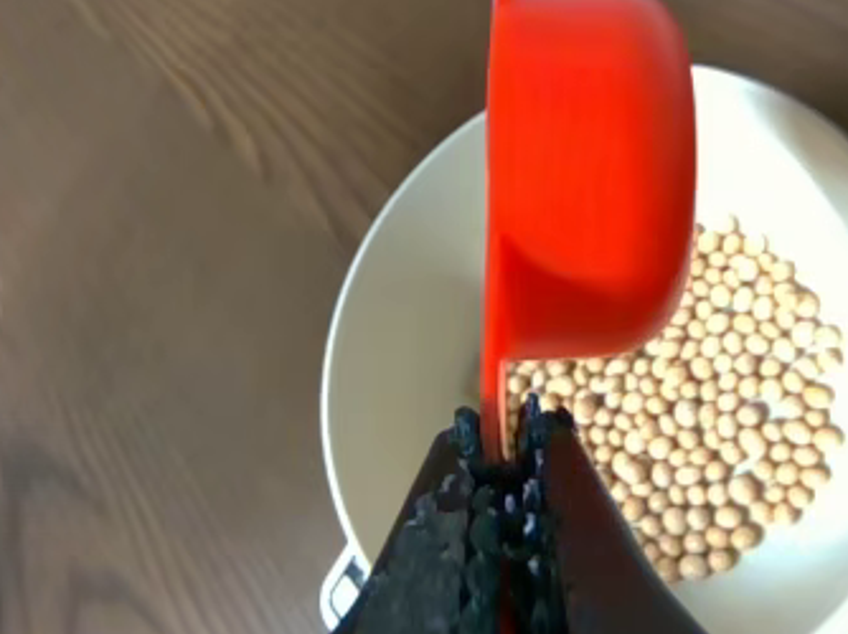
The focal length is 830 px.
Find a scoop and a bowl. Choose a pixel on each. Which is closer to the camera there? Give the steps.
Scoop: pixel (587, 107), depth ~ 9.7 cm
Bowl: pixel (785, 173), depth ~ 22.5 cm
Comparison: 9.7 < 22.5
Answer: scoop
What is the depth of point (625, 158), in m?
0.096
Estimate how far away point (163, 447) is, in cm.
41.1
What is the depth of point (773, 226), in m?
0.251
